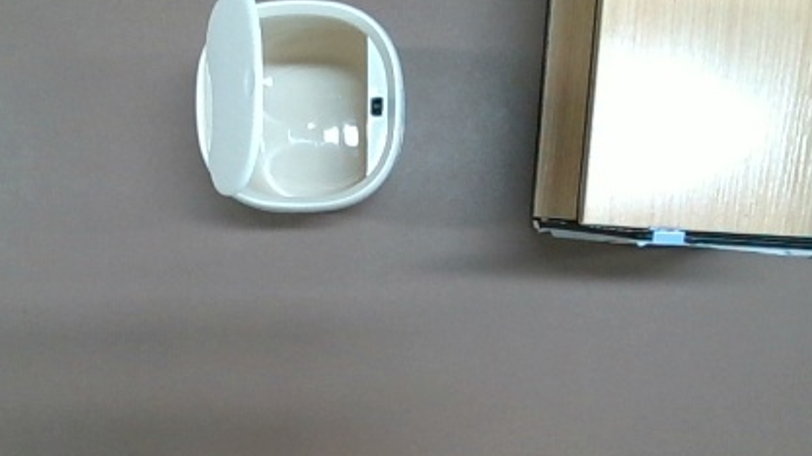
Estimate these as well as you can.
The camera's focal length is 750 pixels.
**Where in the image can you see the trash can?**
(x=302, y=108)

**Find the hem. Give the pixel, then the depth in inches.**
No hem in view, so I can't say.

